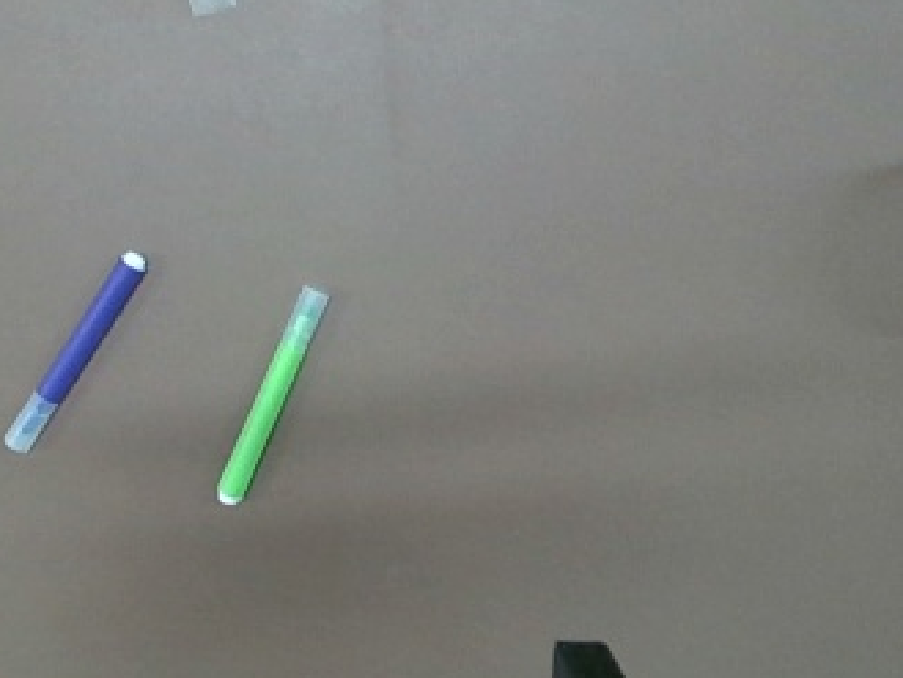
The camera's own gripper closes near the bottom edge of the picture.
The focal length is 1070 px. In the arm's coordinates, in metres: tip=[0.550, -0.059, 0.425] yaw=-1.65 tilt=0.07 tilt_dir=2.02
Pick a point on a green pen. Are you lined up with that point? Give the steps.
Green pen: pixel (289, 355)
Spot straight below the gripper: (337, 280)
Offset right in the picture ≈ -0.027 m
Offset up in the picture ≈ -0.041 m
Picture right, in the arm's axes = (cos(yaw), sin(yaw)) = (cos(-1.65), sin(-1.65)) = (-0.079, -0.997)
Picture up, in the arm's axes = (-sin(yaw), cos(yaw)) = (0.997, -0.079)
Move = offset right × picture right + offset up × picture up = -0.027 × (-0.079, -0.997) + (-0.041) × (0.997, -0.079) = (-0.039, 0.030) m
Target = tip + move = (0.550, -0.059) + (-0.039, 0.030) = (0.511, -0.029) m
Length of the move = √((-0.039)² + 0.030²) = 0.049 m
Lined up (within 0.02 m)? 0.049 ≥ 0.02, so no
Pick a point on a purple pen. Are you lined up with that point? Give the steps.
Purple pen: pixel (124, 278)
Spot straight below the gripper: (337, 280)
Offset right in the picture ≈ -0.118 m
Offset up in the picture ≈ 0.003 m
Picture right, in the arm's axes = (cos(yaw), sin(yaw)) = (cos(-1.65), sin(-1.65)) = (-0.079, -0.997)
Picture up, in the arm's axes = (-sin(yaw), cos(yaw)) = (0.997, -0.079)
Move = offset right × picture right + offset up × picture up = -0.118 × (-0.079, -0.997) + 0.003 × (0.997, -0.079) = (0.012, 0.117) m
Target = tip + move = (0.550, -0.059) + (0.012, 0.117) = (0.562, 0.058) m
Length of the move = √(0.012² + 0.117²) = 0.118 m
Lined up (within 0.02 m)? 0.118 ≥ 0.02, so no
